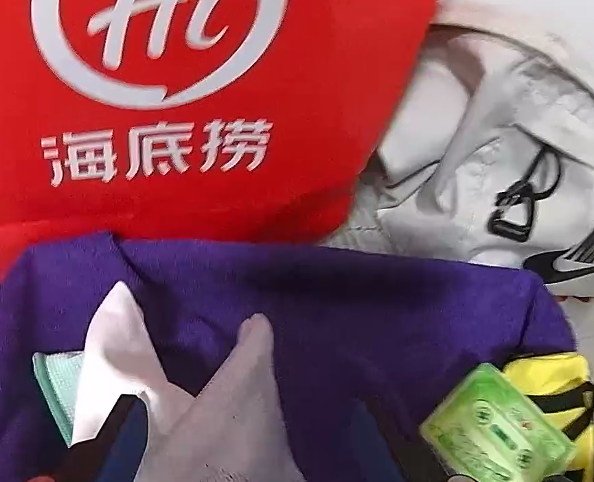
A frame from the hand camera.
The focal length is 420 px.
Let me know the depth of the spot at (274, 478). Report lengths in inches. I'd estimate 5.9 inches.
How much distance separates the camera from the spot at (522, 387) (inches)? I'd say 8.1 inches.
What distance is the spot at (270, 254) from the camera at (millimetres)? Around 219 millimetres.
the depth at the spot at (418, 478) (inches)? 3.0 inches from the camera.
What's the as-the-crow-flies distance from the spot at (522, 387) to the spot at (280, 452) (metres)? Straight line: 0.144 metres.
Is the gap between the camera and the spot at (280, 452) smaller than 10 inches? Yes
